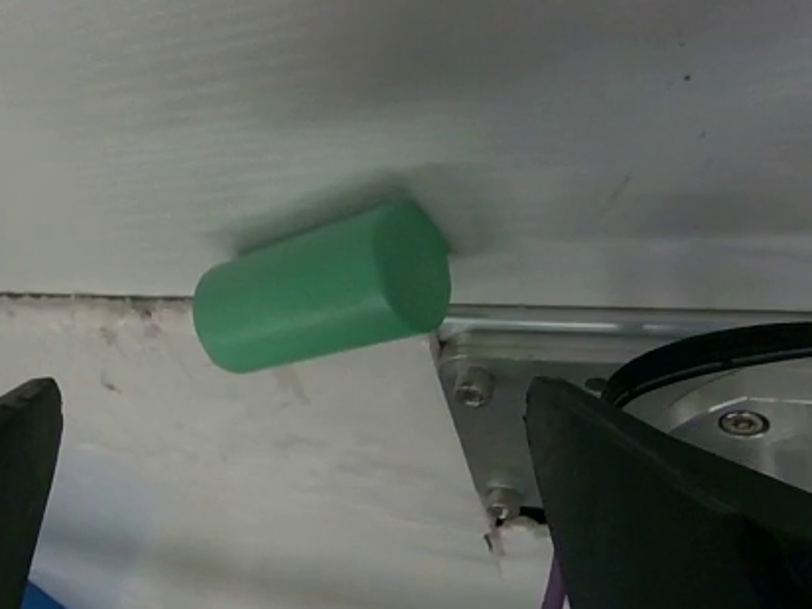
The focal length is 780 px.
Input: Quick check: width of the green cylinder at (361, 280)? A rough figure will do.
Output: roughly 1 in
Input: What distance separates the green cylinder at (361, 280) from the camera? A rough figure will do.
Output: roughly 6 in
